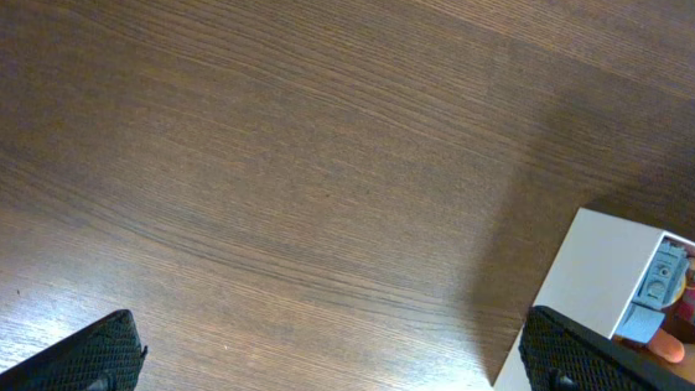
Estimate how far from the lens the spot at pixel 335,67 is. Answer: 34.3 centimeters
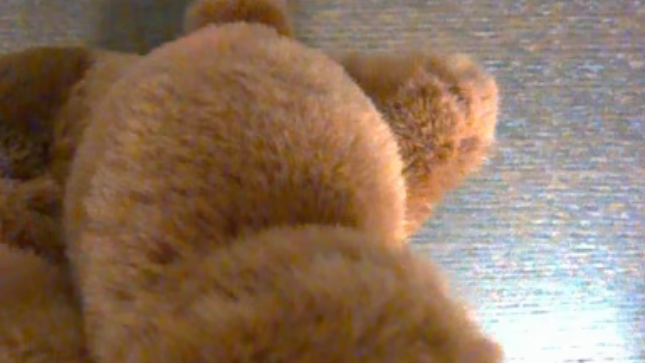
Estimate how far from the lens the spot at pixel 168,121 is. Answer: 6.6 centimeters
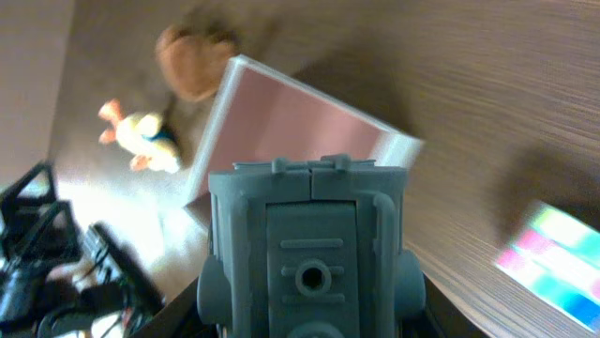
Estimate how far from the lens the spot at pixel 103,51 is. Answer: 69.3 centimeters
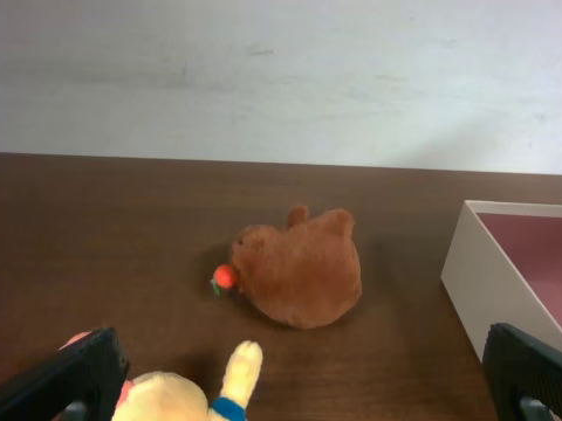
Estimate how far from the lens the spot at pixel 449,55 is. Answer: 54.0 centimeters
